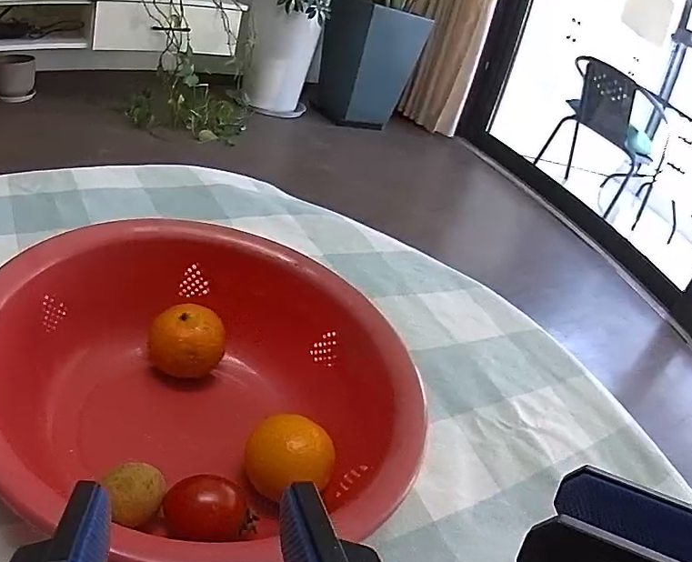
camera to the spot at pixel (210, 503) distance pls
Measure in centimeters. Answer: about 19.1 centimeters
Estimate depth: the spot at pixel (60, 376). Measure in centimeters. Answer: about 23.8 centimeters
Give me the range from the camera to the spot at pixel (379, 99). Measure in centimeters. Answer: about 231.7 centimeters
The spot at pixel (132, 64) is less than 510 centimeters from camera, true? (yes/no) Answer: yes
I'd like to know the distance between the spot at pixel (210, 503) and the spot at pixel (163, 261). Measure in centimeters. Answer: about 13.8 centimeters
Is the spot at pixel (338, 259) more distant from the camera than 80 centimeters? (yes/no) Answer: no
